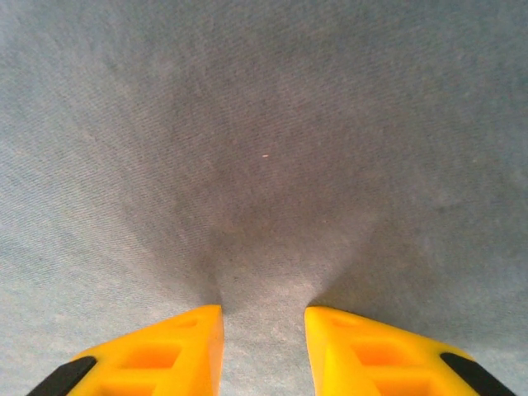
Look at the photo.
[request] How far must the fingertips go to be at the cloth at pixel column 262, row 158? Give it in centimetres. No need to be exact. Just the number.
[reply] 5
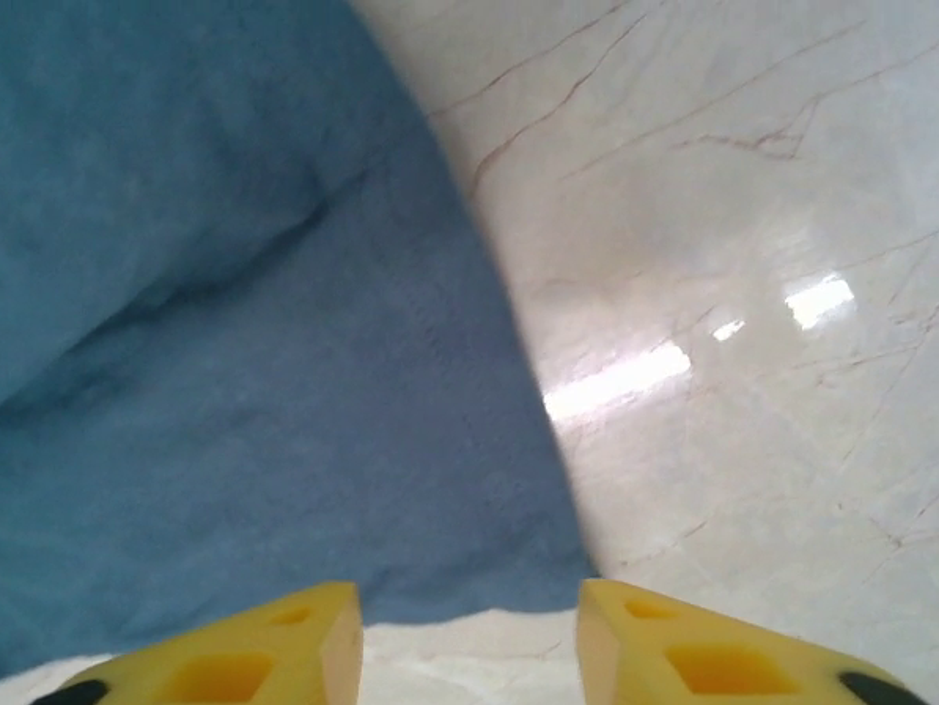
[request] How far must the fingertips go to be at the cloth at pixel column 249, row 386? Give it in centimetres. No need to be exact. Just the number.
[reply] 8
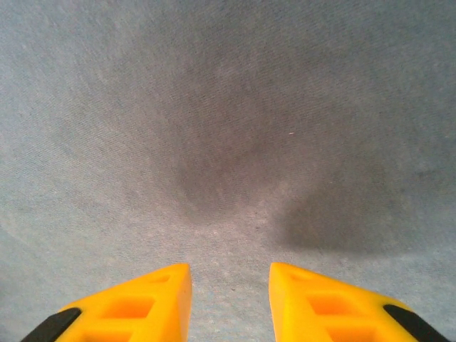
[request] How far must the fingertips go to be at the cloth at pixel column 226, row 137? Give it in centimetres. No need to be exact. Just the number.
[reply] 5
